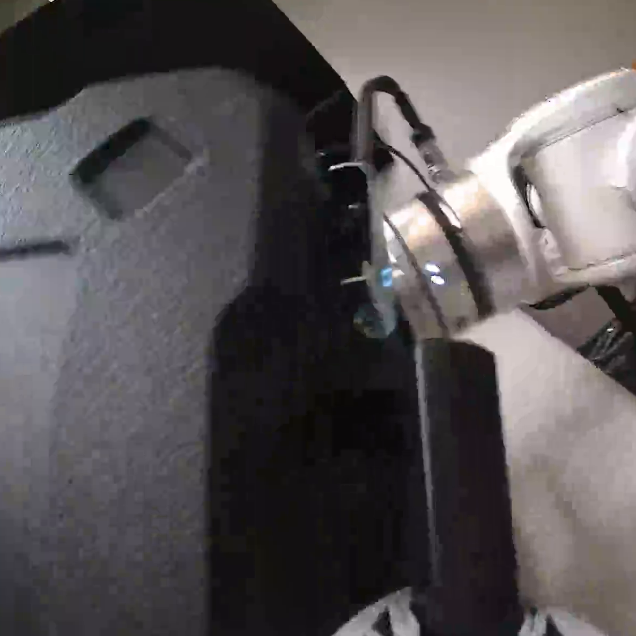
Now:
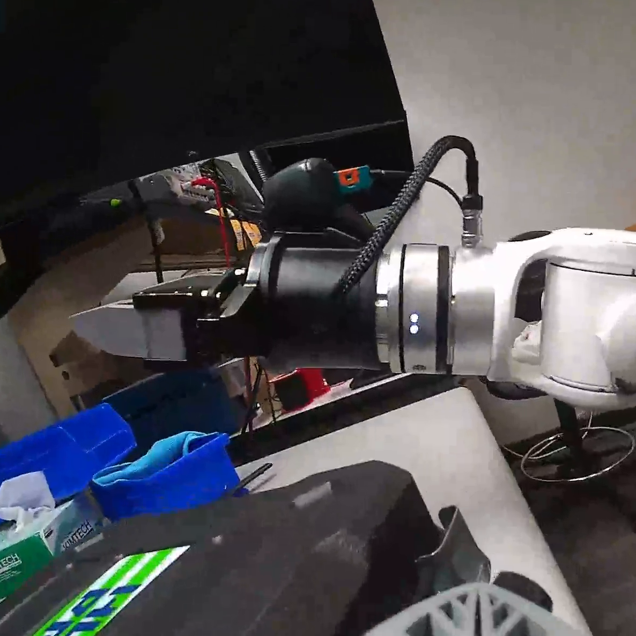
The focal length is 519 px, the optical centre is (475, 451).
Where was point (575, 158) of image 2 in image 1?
[523, 55]
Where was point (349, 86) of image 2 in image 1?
[287, 82]
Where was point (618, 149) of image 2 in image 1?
[560, 28]
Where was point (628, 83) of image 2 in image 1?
out of view
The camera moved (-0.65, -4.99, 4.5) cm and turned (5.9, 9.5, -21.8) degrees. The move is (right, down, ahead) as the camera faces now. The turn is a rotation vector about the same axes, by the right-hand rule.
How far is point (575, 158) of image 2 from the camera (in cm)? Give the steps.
Same point in image 1: (523, 55)
Lens distortion: too large to triangulate
Depth by eye ~ 219.1 cm
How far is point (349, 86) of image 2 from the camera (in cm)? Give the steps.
Same point in image 1: (287, 82)
Lens distortion: too large to triangulate
Depth by eye ~ 64.4 cm
